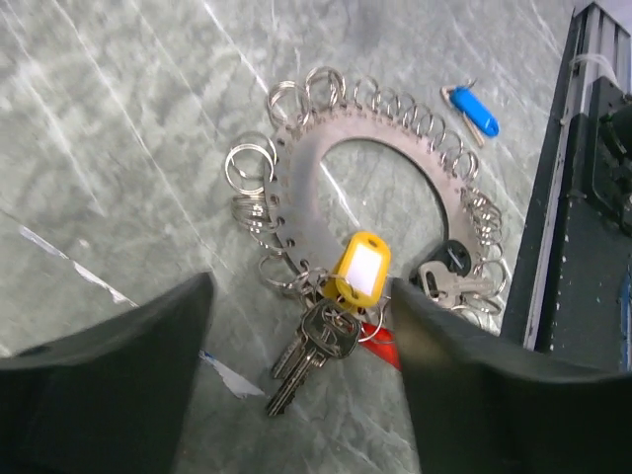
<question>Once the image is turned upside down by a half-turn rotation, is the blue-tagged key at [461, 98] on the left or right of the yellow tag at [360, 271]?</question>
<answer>Left.</answer>
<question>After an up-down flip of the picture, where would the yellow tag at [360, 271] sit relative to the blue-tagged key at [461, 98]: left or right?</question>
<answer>Left.</answer>
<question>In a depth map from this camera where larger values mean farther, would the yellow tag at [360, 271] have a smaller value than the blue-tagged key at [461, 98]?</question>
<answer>Yes.</answer>
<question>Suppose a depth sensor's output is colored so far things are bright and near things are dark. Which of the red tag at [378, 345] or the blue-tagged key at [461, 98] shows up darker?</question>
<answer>The red tag.</answer>
